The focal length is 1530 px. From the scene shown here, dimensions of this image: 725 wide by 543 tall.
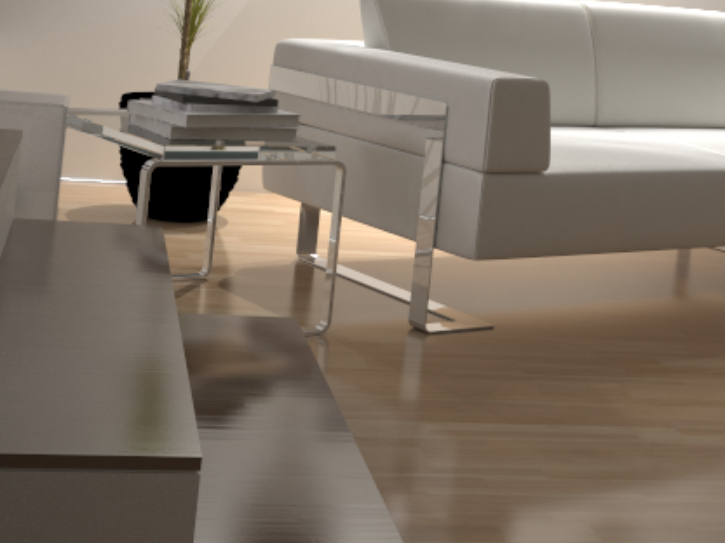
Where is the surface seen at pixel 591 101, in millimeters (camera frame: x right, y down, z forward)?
(630, -458, 4186)

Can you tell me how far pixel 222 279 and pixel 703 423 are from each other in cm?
132

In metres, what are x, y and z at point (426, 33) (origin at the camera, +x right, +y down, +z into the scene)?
(0.16, -0.60, 3.86)

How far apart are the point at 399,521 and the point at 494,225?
107 cm

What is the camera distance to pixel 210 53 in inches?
196

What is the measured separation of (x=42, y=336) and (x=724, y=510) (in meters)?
1.12

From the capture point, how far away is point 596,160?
350cm

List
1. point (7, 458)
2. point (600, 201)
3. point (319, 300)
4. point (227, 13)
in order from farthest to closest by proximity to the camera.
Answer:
point (227, 13), point (319, 300), point (600, 201), point (7, 458)

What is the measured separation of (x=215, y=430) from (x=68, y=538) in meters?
0.59

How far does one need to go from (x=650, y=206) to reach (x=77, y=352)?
191cm

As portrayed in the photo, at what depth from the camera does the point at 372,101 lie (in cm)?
354

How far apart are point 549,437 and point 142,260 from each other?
800 millimetres

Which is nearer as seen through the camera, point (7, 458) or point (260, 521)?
point (7, 458)

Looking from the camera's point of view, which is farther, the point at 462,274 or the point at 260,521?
the point at 462,274

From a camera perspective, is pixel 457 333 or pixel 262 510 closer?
pixel 262 510

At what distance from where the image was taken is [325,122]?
3.72 meters

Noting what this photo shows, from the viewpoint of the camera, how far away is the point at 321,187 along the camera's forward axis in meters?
3.74

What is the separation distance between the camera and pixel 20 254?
2.42 metres

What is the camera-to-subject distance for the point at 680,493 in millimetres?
2539

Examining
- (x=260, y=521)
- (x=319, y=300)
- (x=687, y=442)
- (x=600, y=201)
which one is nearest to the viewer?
(x=260, y=521)

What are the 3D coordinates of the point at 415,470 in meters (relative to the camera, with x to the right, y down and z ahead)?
(0.09, 0.31, 2.55)

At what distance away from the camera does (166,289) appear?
2.28 metres

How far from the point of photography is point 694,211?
3.61m
